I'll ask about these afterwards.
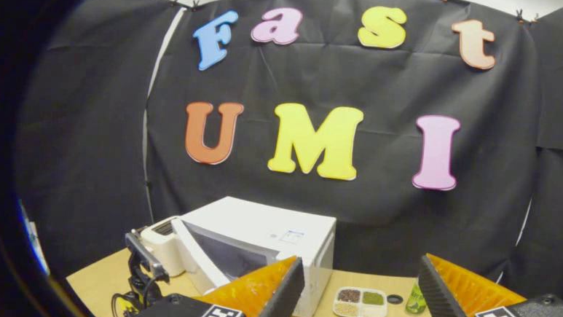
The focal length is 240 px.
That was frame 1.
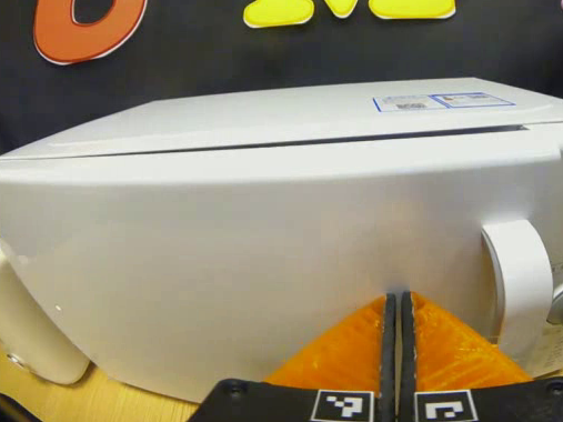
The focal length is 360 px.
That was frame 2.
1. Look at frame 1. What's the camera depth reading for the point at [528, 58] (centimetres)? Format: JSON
{"answer_cm": 46.9}
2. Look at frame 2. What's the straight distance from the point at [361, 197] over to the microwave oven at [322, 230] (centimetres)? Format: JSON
{"answer_cm": 2.2}
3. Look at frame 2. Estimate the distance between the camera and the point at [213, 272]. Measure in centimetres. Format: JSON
{"answer_cm": 15.7}
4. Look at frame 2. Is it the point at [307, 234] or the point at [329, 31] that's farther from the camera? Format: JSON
{"answer": "point at [329, 31]"}
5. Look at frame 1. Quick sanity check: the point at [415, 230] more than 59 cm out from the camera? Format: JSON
{"answer": true}
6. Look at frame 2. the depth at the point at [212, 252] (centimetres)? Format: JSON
{"answer_cm": 15.1}
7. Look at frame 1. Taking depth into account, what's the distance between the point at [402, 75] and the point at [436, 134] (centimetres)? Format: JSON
{"answer_cm": 29.8}
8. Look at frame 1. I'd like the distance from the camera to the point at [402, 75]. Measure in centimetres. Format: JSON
{"answer_cm": 76.5}
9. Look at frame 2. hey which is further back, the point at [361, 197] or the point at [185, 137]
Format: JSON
{"answer": "point at [185, 137]"}
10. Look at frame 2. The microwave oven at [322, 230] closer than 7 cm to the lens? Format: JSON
{"answer": false}
